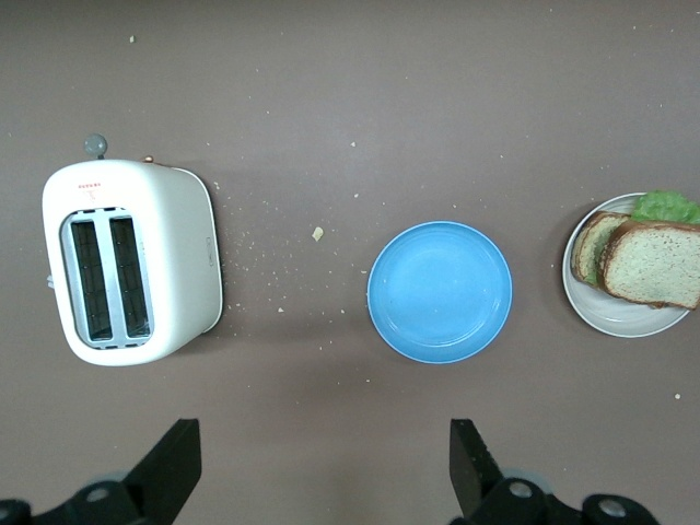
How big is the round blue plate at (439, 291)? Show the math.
Real size ≈ 20.2 cm
Edges: (366, 292), (512, 292)
Size in pixels = 512 - 366 = 146 px
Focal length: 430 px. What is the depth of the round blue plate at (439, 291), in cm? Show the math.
Depth = focal length · real size / size in pixels = 430 · 20.2 / 146 = 59.5 cm
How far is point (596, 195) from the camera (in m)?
0.591
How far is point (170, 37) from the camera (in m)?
0.572
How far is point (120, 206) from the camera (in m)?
0.438
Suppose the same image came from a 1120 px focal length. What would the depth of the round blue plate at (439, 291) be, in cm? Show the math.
Depth = focal length · real size / size in pixels = 1120 · 20.2 / 146 = 155.0 cm
